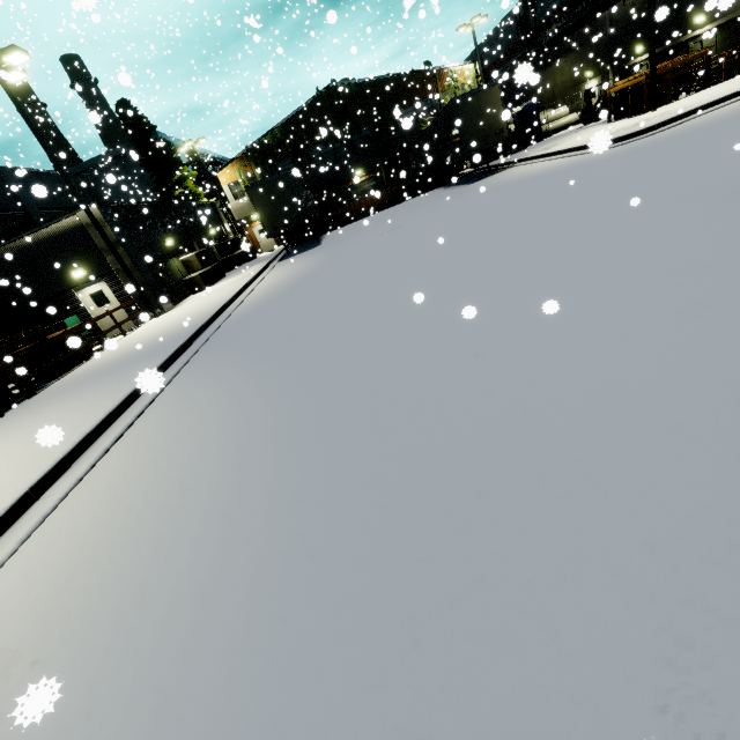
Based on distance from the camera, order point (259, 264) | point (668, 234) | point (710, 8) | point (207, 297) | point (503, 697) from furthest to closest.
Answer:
1. point (259, 264)
2. point (207, 297)
3. point (710, 8)
4. point (668, 234)
5. point (503, 697)

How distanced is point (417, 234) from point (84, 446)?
10.9 meters

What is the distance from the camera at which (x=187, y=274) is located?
21609 mm

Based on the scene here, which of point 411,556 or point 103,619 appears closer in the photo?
point 411,556

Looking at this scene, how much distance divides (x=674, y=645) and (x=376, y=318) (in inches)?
211

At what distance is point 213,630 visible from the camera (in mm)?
2270

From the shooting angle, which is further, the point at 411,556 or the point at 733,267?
the point at 733,267

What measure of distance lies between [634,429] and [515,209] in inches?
370

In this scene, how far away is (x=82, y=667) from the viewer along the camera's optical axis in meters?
2.37

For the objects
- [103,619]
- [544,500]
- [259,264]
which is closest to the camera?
[544,500]

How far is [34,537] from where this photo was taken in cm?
406

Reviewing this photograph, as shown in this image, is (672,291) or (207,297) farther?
(207,297)

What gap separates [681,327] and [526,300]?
5.98 feet

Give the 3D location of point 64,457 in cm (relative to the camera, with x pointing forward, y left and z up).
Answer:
(525, 434, -124)

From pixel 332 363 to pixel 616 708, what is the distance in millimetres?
4396

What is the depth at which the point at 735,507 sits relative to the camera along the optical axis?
72.3 inches

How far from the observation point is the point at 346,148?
109 feet

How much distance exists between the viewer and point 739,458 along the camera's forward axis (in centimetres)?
204

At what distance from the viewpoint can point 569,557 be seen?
75.0 inches

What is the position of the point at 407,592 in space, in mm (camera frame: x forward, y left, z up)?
(2049, -208, -1232)

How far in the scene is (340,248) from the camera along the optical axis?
1711cm

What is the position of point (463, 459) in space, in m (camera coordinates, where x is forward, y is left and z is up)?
(2.77, -0.70, -0.67)

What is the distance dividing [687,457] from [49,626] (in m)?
4.56
